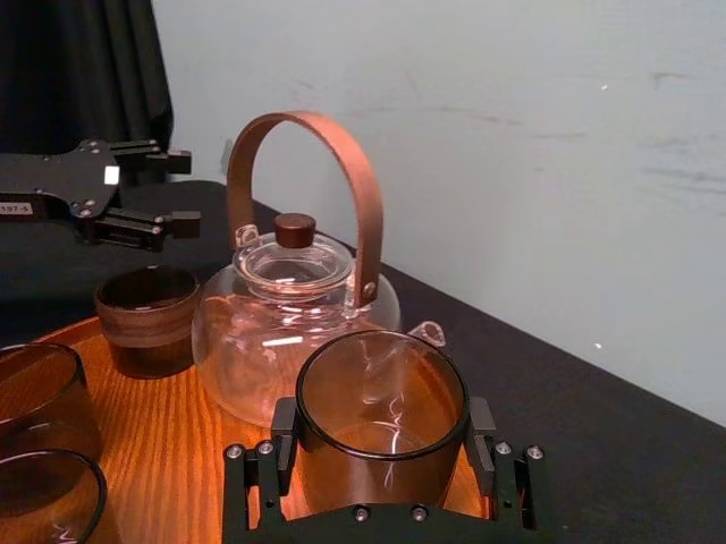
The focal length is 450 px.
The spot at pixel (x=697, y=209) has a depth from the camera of 30 cm.
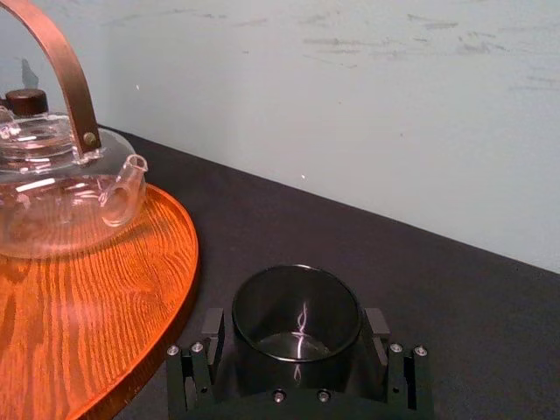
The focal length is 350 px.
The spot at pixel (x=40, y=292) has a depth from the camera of 25 cm.
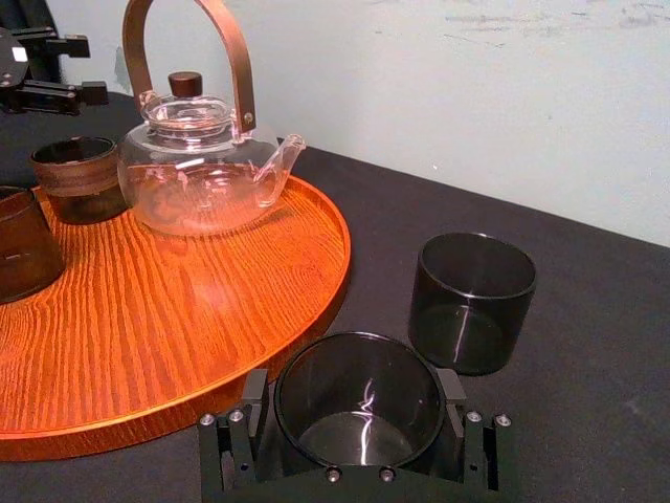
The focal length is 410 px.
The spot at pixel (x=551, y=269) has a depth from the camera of 33 cm.
